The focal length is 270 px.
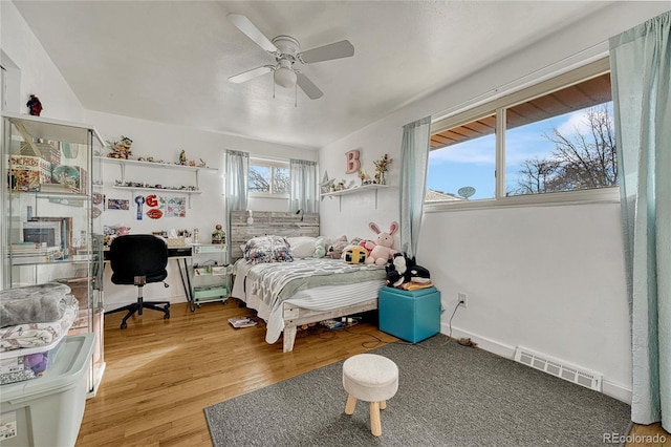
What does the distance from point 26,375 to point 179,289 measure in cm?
307

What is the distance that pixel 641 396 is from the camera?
1.48 meters

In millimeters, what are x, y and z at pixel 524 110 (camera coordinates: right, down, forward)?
(1612, -960, 2295)

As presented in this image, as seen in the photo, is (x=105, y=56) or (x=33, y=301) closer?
(x=33, y=301)

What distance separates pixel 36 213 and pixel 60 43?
1.40m

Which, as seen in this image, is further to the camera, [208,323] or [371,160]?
[371,160]

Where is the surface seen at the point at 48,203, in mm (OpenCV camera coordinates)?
(-1883, -134, 1770)

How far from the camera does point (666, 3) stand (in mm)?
1571

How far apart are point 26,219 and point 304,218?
338cm

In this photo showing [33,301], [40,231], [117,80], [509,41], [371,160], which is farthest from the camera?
[371,160]

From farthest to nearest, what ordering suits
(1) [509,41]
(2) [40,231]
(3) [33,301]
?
(1) [509,41]
(2) [40,231]
(3) [33,301]

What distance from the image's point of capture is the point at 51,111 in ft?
7.66

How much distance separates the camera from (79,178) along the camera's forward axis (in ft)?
6.02

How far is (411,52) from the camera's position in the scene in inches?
88.1

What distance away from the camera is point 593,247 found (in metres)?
1.83

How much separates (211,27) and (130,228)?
286 cm

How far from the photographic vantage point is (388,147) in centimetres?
350

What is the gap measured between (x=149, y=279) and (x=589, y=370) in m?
4.12

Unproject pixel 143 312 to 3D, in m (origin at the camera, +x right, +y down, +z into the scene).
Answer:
(-2.45, 1.13, 3.43)

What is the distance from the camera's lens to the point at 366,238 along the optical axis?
3.88 m

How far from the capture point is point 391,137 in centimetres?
345

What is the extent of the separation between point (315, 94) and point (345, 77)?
0.45 m

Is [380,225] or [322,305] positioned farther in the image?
[380,225]
